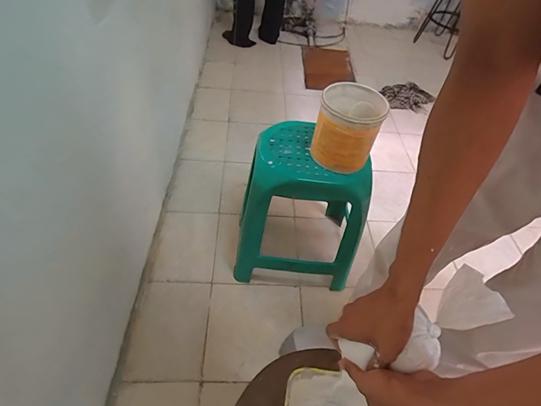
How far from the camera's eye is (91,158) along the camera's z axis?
1.361 m

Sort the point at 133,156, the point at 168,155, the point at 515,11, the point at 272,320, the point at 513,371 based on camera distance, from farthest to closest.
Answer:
the point at 168,155 > the point at 133,156 > the point at 272,320 > the point at 513,371 > the point at 515,11

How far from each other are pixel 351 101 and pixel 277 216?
0.629 meters

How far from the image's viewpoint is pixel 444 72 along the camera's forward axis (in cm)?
246.6

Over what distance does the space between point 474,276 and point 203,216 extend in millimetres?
1080

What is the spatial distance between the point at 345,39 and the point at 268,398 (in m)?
2.646

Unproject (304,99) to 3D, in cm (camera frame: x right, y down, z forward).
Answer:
(20.2, -61.9, 198.4)

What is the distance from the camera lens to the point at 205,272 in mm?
1190

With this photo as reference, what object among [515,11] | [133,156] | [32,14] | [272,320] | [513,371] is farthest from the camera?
[133,156]

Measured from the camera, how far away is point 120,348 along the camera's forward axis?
3.264 ft

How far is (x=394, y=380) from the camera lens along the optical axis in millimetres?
385

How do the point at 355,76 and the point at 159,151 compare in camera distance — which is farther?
the point at 355,76

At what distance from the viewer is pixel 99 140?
1339mm

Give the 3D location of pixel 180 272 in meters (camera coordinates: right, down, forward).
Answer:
(-0.322, 0.248, 1.185)

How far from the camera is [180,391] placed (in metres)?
0.921

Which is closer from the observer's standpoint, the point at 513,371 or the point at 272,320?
the point at 513,371

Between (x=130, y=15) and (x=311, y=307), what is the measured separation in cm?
104.6

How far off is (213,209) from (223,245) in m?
0.185

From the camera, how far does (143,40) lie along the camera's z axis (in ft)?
3.722

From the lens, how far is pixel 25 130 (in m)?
0.974

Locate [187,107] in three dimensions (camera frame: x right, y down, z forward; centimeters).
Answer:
(-44.8, -51.9, 180.4)

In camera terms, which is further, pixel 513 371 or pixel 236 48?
pixel 236 48

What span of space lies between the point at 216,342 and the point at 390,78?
2.128m
